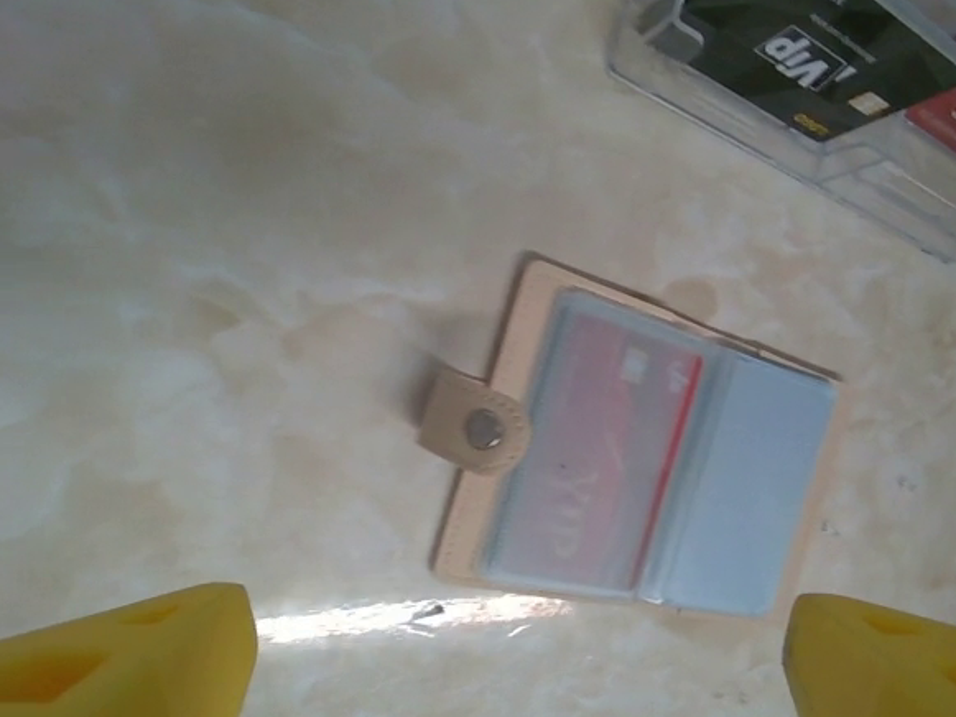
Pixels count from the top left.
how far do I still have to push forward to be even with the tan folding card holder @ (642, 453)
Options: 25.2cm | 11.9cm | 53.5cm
11.9cm
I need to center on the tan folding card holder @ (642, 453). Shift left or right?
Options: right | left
right
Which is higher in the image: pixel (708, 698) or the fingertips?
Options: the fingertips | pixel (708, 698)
the fingertips
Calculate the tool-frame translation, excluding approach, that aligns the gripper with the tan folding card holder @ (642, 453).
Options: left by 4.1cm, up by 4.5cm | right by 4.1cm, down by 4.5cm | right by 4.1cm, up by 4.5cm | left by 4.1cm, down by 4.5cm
right by 4.1cm, down by 4.5cm
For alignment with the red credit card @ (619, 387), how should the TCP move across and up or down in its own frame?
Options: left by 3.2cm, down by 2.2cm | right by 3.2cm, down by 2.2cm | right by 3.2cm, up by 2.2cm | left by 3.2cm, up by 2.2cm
right by 3.2cm, down by 2.2cm
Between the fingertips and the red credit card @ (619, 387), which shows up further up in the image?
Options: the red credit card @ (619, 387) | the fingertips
the red credit card @ (619, 387)
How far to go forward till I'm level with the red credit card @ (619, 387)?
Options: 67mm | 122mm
122mm
